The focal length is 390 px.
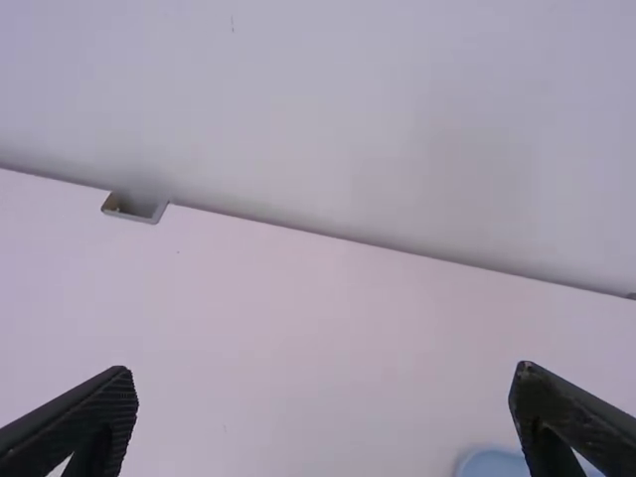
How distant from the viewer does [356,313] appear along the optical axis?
37.8cm

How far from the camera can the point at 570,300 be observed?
16.15 inches

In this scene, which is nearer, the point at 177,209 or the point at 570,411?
the point at 570,411

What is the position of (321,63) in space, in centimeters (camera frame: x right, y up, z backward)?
(0.2, 13.4, -28.9)

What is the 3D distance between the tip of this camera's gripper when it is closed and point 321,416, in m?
0.251

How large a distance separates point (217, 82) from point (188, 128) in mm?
65

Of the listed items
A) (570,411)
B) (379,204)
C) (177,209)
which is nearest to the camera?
(570,411)

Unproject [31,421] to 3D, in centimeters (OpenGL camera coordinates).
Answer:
(-5.0, -3.1, -6.6)

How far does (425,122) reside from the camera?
313mm

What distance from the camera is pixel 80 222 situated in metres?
0.405

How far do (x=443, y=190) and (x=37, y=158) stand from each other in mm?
449

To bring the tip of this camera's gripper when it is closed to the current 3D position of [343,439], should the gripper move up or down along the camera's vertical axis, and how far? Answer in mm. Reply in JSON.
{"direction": "down", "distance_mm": 124}

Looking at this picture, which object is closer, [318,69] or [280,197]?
[318,69]

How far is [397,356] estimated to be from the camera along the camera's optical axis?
1.172 ft

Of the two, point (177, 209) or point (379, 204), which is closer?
point (379, 204)

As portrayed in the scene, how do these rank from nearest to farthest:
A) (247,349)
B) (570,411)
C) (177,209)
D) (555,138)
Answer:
(570,411) → (555,138) → (247,349) → (177,209)

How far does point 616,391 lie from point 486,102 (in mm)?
294

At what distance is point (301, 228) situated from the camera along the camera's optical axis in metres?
0.450

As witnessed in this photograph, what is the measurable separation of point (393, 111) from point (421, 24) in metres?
0.069

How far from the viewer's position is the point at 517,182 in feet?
1.122

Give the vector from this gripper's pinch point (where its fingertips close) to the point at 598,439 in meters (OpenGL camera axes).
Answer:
(0.047, 0.002, 0.030)

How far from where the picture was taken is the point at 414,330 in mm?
374

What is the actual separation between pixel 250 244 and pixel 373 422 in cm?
20.8

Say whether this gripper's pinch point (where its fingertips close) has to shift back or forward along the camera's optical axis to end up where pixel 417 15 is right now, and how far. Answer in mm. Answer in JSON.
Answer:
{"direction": "forward", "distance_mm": 156}

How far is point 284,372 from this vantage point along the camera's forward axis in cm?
33.9

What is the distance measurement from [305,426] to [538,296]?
27.6 cm

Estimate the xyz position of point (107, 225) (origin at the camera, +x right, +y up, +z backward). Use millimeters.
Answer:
(-222, 19, -406)
